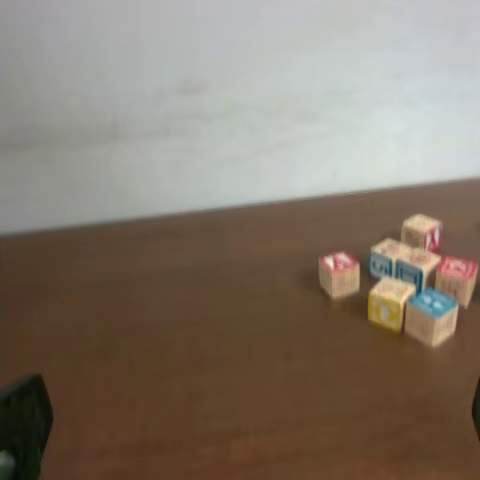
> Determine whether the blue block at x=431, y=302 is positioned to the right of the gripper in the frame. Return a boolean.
true
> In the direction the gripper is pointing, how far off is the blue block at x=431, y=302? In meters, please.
0.228 m
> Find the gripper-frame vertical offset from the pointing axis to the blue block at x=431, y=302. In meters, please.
down by 0.131 m
